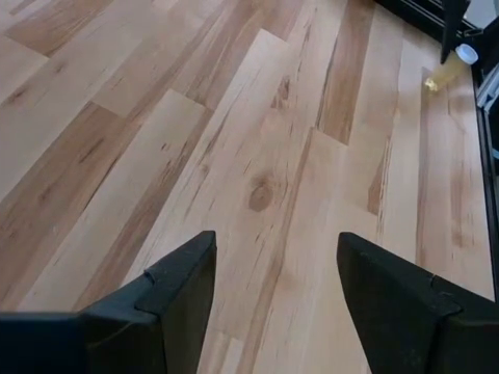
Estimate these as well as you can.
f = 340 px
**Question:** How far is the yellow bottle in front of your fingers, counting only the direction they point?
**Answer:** 33.7 centimeters

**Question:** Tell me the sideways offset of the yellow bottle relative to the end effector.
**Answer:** 24.1 centimeters right

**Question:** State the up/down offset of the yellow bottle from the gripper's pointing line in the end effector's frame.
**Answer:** 6.8 centimeters up

